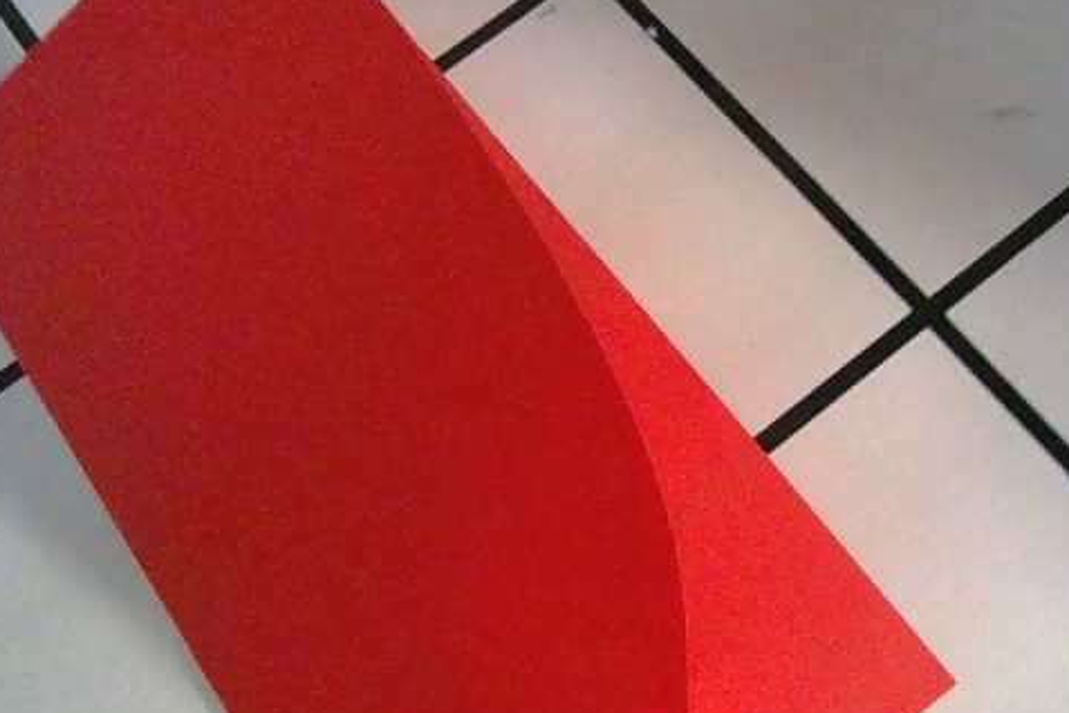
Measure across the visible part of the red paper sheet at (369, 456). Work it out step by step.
Actual size ≈ 9.7 cm
Edges: (175, 619), (600, 264)
Size in pixels = √((600 − 175)² + (619 − 264)²) = 554 px
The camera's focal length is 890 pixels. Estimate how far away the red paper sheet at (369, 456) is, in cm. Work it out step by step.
Distance = focal length × actual size ÷ size in pixels = 890 × 9.7 ÷ 554 = 15.6 cm
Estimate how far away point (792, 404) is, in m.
0.15
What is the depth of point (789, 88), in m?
0.17
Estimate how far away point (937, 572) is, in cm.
14.7
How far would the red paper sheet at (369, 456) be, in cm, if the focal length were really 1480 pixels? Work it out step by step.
Distance = focal length × actual size ÷ size in pixels = 1480 × 9.7 ÷ 554 = 25.9 cm
